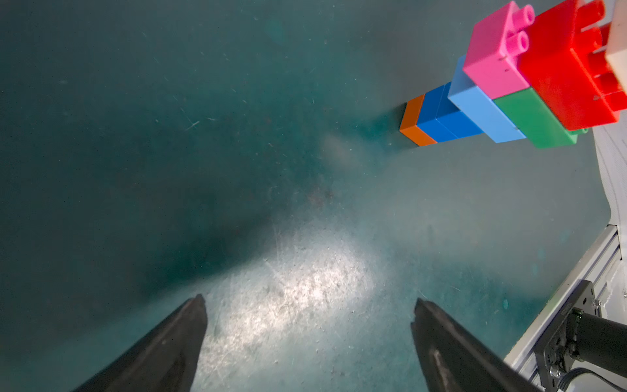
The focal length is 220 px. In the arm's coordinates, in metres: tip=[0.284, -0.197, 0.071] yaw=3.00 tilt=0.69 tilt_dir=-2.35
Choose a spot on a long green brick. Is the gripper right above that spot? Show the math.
Long green brick: pixel (523, 106)
Where the gripper would land: (272, 276)
Gap right in the picture ≈ 0.115 m
Gap up in the picture ≈ 0.094 m
Picture right, in the arm's axes = (cos(yaw), sin(yaw)) = (cos(3.00), sin(3.00)) = (-0.990, 0.141)
Picture up, in the arm's axes = (-sin(yaw), cos(yaw)) = (-0.141, -0.990)
Move = gap right × picture right + gap up × picture up = 0.115 × (-0.990, 0.141) + 0.094 × (-0.141, -0.990) = (-0.127, -0.077) m
New position = tip + move = (0.284, -0.197) + (-0.127, -0.077) = (0.157, -0.274) m
Distance to move = √((-0.127)² + (-0.077)²) = 0.149 m
Lined up (within 0.02 m)? 0.149 ≥ 0.02, so no
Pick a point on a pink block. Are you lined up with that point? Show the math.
Pink block: pixel (499, 41)
Where the gripper would land: (272, 276)
Gap right in the picture ≈ 0.082 m
Gap up in the picture ≈ 0.117 m
Picture right, in the arm's axes = (cos(yaw), sin(yaw)) = (cos(3.00), sin(3.00)) = (-0.990, 0.141)
Picture up, in the arm's axes = (-sin(yaw), cos(yaw)) = (-0.141, -0.990)
Move = gap right × picture right + gap up × picture up = 0.082 × (-0.990, 0.141) + 0.117 × (-0.141, -0.990) = (-0.098, -0.104) m
New position = tip + move = (0.284, -0.197) + (-0.098, -0.104) = (0.186, -0.301) m
Distance to move = √((-0.098)² + (-0.104)²) = 0.143 m
Lined up (within 0.02 m)? 0.143 ≥ 0.02, so no
